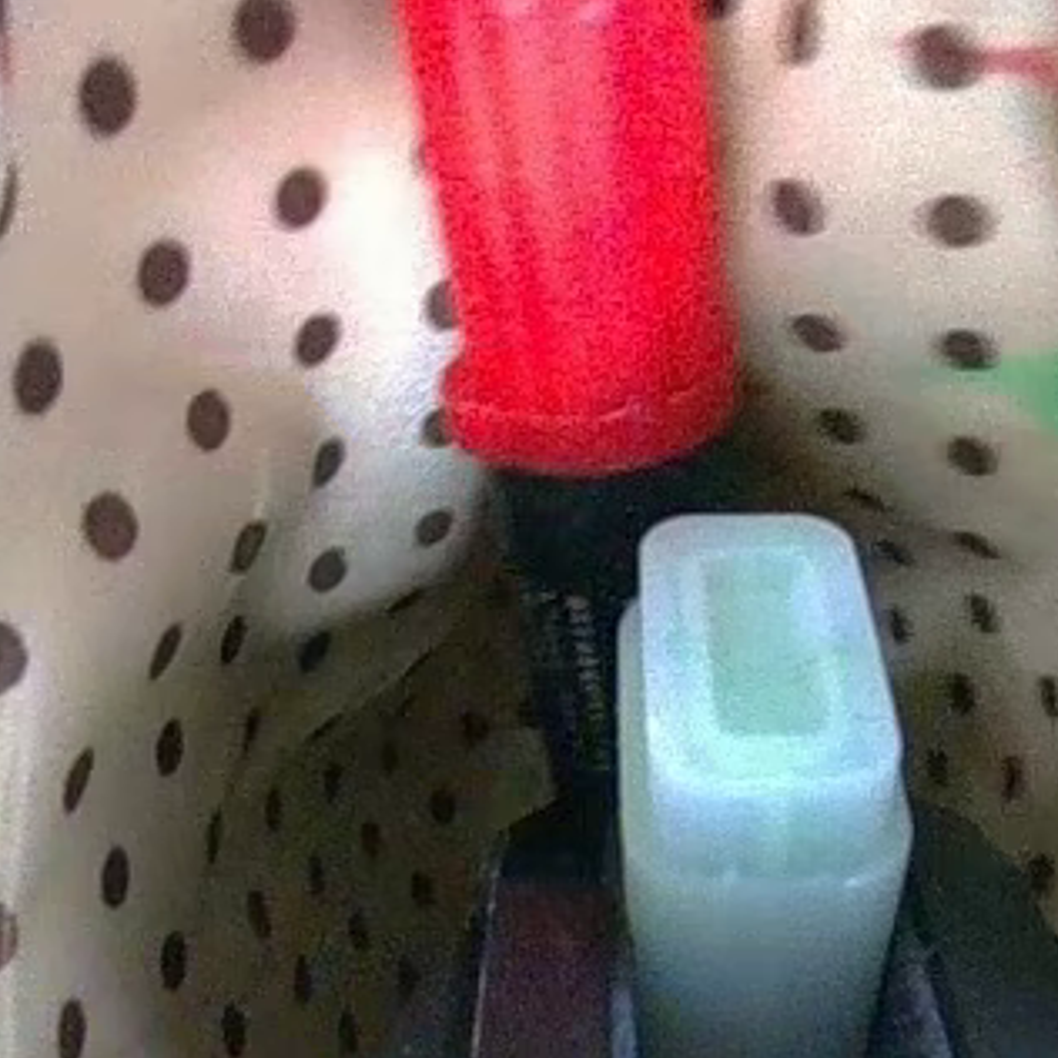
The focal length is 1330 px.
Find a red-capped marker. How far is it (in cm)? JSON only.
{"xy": [564, 199], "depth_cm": 7.4}
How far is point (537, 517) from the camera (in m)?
0.08
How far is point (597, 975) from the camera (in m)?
0.07
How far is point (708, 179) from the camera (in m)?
0.08
